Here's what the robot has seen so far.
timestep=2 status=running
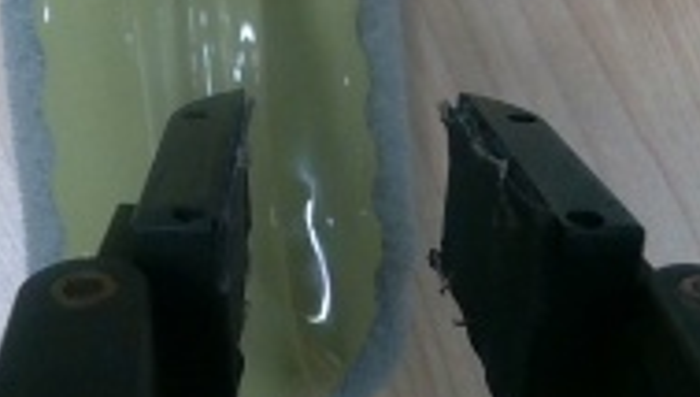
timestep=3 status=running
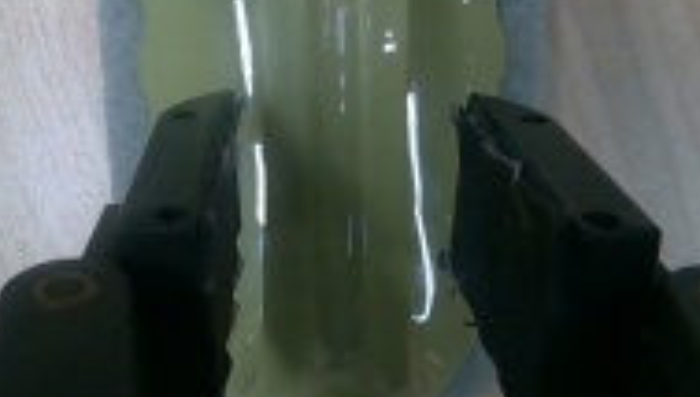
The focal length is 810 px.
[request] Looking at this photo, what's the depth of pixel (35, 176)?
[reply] 16.4 cm
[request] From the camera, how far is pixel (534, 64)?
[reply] 14.7 cm
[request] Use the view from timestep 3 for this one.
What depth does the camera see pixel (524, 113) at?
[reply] 10.0 cm
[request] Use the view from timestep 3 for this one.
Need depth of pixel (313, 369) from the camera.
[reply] 13.8 cm
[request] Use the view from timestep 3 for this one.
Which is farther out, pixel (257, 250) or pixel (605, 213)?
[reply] pixel (257, 250)
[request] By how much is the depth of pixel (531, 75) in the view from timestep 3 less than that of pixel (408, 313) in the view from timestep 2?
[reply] 4.5 cm
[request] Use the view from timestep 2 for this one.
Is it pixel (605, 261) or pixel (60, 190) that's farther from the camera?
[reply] pixel (60, 190)
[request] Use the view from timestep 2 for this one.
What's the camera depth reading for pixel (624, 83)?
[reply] 19.3 cm
